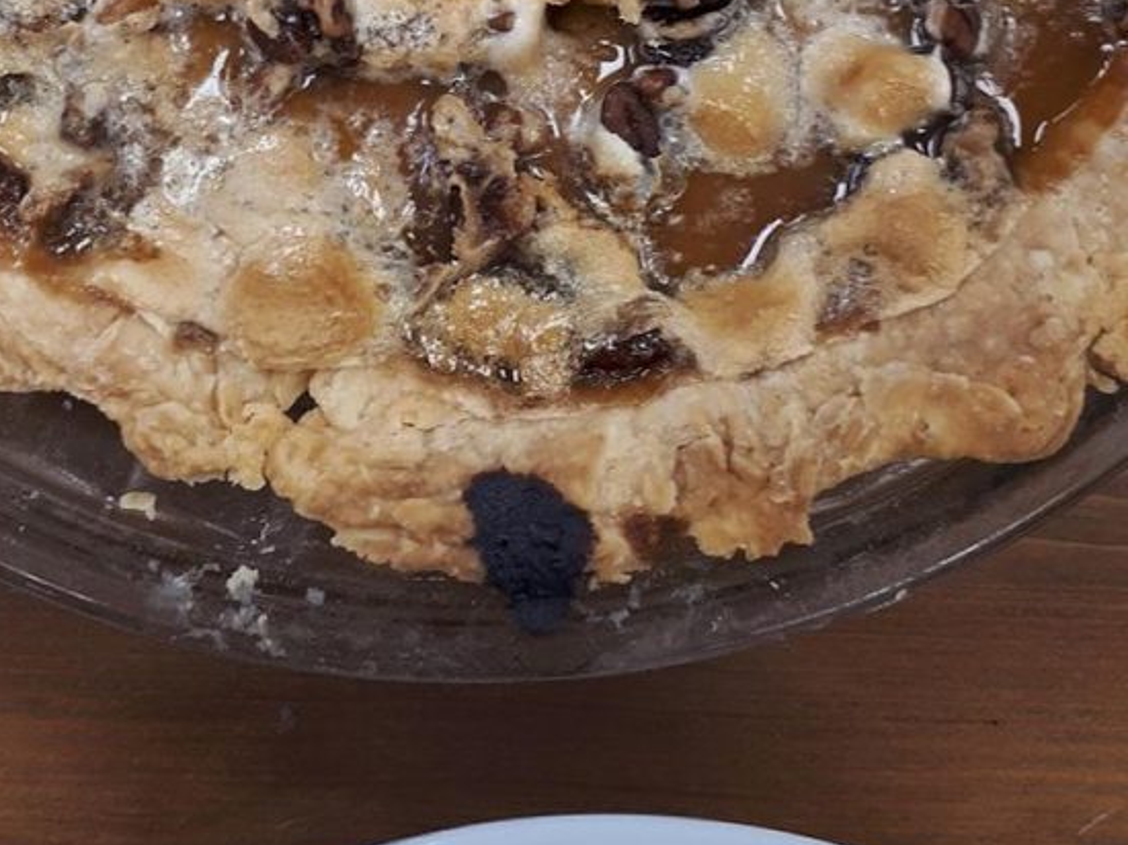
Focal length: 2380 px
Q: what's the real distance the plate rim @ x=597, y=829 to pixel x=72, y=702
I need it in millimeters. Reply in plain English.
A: The actual distance between the plate rim @ x=597, y=829 and pixel x=72, y=702 is close to 76 millimeters.
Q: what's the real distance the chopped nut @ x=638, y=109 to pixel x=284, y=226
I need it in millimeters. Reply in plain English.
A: The actual distance between the chopped nut @ x=638, y=109 and pixel x=284, y=226 is close to 45 millimeters.
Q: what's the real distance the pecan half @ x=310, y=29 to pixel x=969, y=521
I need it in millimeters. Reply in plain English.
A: The actual distance between the pecan half @ x=310, y=29 and pixel x=969, y=521 is close to 101 millimeters.
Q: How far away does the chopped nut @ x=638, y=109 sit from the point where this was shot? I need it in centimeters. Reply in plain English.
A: The chopped nut @ x=638, y=109 sits 28.7 centimeters from the camera.
